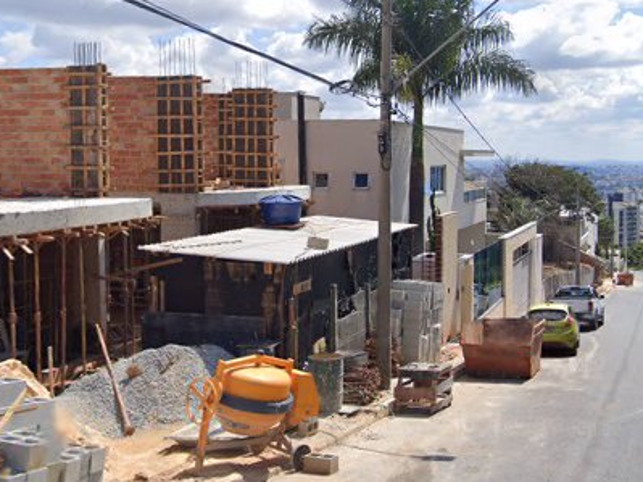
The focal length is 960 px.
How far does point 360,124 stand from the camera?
29.7 m

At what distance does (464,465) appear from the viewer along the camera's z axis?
43.5 ft

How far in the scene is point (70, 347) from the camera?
17623mm

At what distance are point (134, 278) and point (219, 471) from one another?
23.0ft

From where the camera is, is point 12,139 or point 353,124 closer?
point 12,139

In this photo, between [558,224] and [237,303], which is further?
[558,224]

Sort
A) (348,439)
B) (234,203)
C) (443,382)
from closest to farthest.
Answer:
(348,439) → (443,382) → (234,203)

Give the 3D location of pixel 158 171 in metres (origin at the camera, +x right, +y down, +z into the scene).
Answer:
(-3.59, -1.58, 22.39)

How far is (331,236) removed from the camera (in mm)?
21406

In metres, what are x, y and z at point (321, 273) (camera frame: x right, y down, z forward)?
(0.04, 0.66, 20.03)

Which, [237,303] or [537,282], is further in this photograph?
[537,282]

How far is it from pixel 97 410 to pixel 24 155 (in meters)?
6.59

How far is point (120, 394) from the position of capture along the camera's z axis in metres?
15.0

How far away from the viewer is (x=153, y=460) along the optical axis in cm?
1313

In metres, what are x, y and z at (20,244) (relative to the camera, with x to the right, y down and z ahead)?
(-4.23, 0.03, 14.50)

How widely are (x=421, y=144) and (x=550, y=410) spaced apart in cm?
1164

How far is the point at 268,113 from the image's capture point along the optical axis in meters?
24.9

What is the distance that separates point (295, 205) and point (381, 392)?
5763 millimetres

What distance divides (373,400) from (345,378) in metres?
0.80

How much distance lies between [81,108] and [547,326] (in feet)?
45.4

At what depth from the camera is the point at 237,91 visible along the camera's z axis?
25.0 meters

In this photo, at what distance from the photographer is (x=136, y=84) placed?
22.0 m

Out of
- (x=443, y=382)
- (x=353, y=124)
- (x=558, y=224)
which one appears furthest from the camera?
(x=558, y=224)
